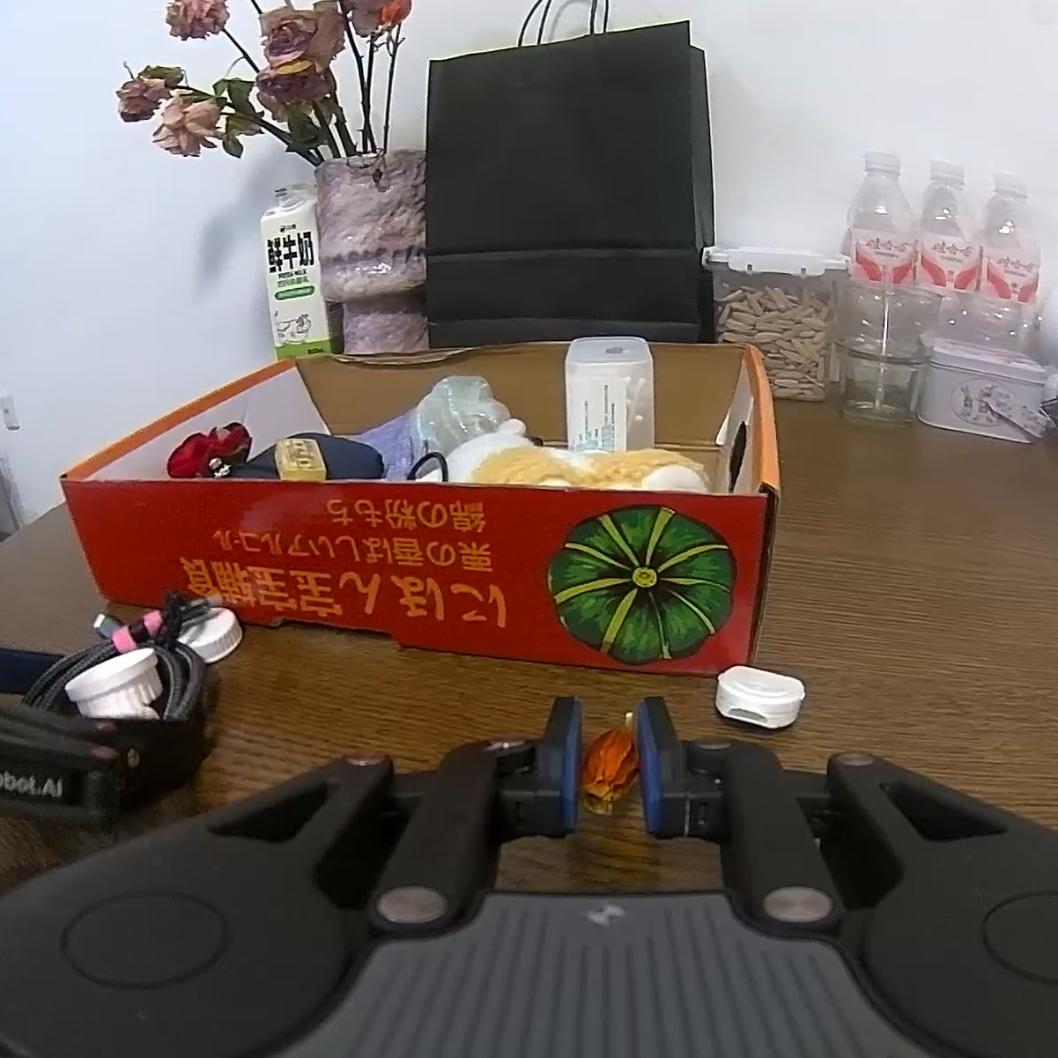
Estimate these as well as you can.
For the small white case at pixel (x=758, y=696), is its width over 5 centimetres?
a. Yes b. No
b
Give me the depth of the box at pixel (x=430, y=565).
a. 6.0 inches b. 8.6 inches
b
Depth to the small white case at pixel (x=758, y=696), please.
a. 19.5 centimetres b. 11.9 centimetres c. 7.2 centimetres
a
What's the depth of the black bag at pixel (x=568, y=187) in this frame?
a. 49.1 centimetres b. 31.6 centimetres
a
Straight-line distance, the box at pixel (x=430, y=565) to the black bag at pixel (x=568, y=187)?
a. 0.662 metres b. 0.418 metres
b
